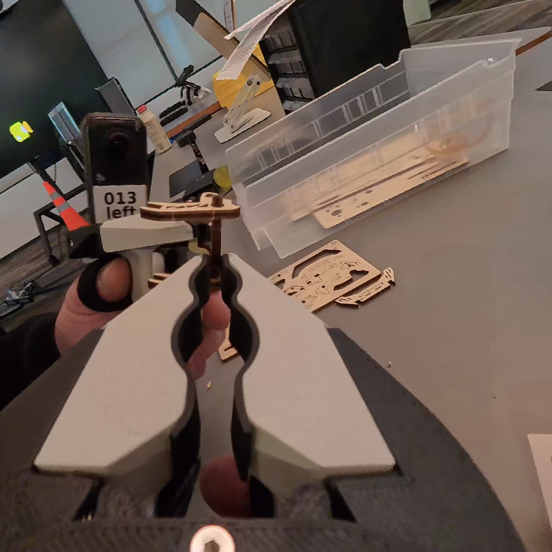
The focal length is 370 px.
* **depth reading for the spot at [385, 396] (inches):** 3
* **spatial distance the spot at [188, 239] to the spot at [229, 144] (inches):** 40
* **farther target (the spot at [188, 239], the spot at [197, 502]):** spot at [197, 502]
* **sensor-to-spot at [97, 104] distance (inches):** 126
